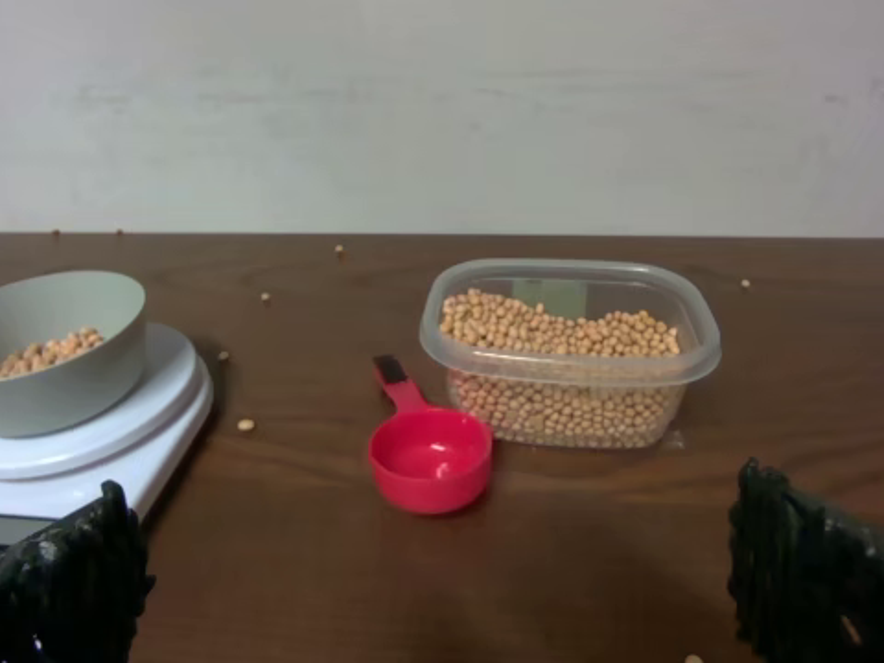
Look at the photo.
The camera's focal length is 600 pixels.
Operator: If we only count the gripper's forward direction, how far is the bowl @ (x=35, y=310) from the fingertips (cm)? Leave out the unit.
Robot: 27.1
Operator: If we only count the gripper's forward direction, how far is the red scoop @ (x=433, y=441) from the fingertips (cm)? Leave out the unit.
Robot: 20.7
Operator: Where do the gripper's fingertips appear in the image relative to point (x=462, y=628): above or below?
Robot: above
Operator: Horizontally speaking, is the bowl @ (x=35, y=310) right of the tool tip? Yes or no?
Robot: no
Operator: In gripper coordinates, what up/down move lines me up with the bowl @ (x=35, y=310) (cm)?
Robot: down by 7.4
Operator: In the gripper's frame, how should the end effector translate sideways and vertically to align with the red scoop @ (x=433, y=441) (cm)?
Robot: right by 0.6, down by 12.6
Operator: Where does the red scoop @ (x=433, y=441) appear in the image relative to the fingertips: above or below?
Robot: above
